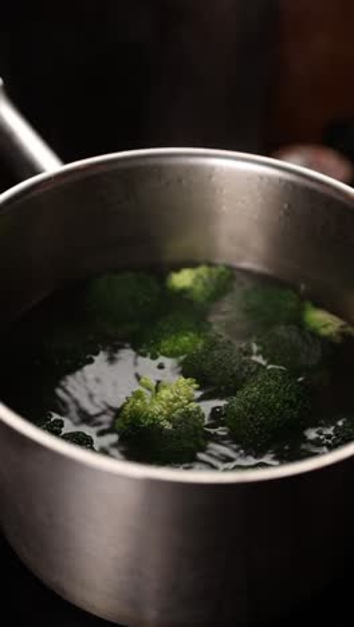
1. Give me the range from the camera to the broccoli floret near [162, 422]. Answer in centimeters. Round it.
Roughly 63 cm from the viewpoint.
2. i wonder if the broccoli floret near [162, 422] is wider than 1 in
Yep.
